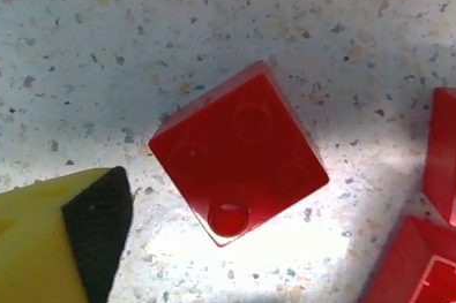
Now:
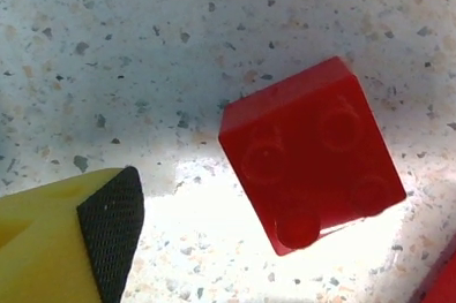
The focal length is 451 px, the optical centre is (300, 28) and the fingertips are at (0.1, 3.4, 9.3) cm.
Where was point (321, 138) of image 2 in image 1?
[236, 133]
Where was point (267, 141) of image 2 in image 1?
[188, 141]
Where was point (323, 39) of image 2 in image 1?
[246, 47]
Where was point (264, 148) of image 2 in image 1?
[187, 148]
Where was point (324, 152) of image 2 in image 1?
[243, 146]
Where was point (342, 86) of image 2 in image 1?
[251, 84]
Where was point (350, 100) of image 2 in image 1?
[259, 96]
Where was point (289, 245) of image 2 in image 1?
[223, 235]
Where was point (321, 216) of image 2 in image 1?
[249, 205]
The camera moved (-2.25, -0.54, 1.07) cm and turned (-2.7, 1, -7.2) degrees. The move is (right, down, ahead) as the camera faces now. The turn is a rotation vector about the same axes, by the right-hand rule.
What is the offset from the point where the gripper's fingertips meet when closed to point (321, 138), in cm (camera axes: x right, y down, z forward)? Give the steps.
In image 1: (236, 133)
Lens distortion: small
Corrected for the turn = (236, 133) rotated by (2.7, -1, 7.2) degrees = (217, 102)
Shift in x = 217 − 321 = -104 px
Pixels from centre = 217 − 300 = -83 px
Depth = (focal length × move right − pixels from centre × move ahead) ÷ shift = (451 × (-2.25) − (-83) × 1.07) ÷ (-104) = (-1014.75 − (-88.81)) ÷ (-104) = -925.94 ÷ (-104) = 8.9 cm
Right of the camera = (x − centre x) × depth ÷ focal length = (321 − 300) × 8.9 ÷ 451 = 0.4 cm
Down from the camera = (y − centre y) × depth ÷ focal length = (138 − 28) × 8.9 ÷ 451 = 2.2 cm
Offset = (right, down, depth) − fingertips = (0.4, 2.2, 8.9) − (0.1, 3.4, 9.3) = (0.3, -1.2, -0.4) cm
Between the fingers? maybe
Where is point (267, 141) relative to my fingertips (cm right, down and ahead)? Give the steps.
In image 1: (188, 141)
Lens distortion: small
Corrected for the turn = (188, 141) rotated by (2.7, -1, 7.2) degrees = (169, 104)
Shift in x = 169 − 267 = -98 px
Pixels from centre = 169 − 300 = -131 px
Depth = (focal length × move right − pixels from centre × move ahead) ÷ shift = (451 × (-2.25) − (-131) × 1.07) ÷ (-98) = (-1014.75 − (-140.17)) ÷ (-98) = -874.58 ÷ (-98) = 8.9 cm
Right of the camera = (x − centre x) × depth ÷ focal length = (267 − 300) × 8.9 ÷ 451 = -0.7 cm
Down from the camera = (y − centre y) × depth ÷ focal length = (141 − 28) × 8.9 ÷ 451 = 2.2 cm
Offset = (right, down, depth) − fingertips = (-0.7, 2.2, 8.9) − (0.1, 3.4, 9.3) = (-0.8, -1.2, -0.4) cm
Between the fingers? maybe
